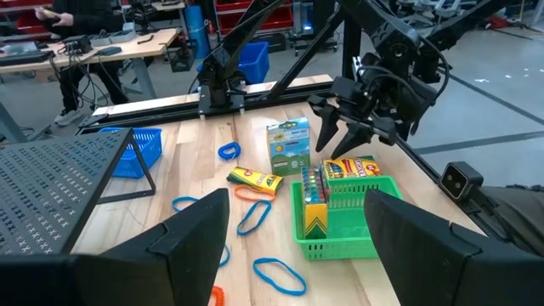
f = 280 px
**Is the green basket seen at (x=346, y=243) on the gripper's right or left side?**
Right, that's it.

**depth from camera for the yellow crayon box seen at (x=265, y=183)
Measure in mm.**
The depth is 482 mm.

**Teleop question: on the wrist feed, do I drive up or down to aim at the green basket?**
The gripper should go down.

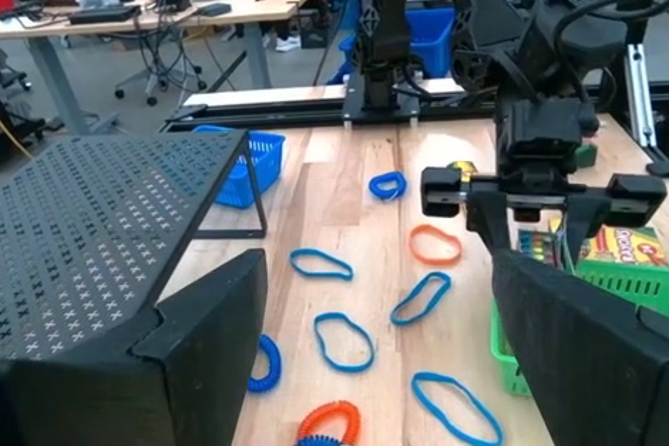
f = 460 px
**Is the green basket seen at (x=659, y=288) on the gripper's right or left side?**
Right, that's it.

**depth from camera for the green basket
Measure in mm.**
The depth is 381 mm.

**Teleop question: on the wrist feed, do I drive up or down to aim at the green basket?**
The gripper should go down.

